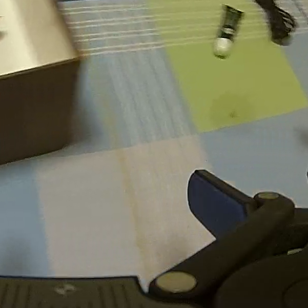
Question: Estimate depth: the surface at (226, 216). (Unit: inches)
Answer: 4.7 inches

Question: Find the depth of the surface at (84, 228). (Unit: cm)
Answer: 28.7 centimeters

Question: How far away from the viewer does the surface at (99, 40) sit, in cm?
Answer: 36.3 centimeters

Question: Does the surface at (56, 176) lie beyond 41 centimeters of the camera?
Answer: no

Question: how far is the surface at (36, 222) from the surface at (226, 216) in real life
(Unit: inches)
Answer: 7.7 inches

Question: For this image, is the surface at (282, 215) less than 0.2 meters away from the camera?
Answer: yes

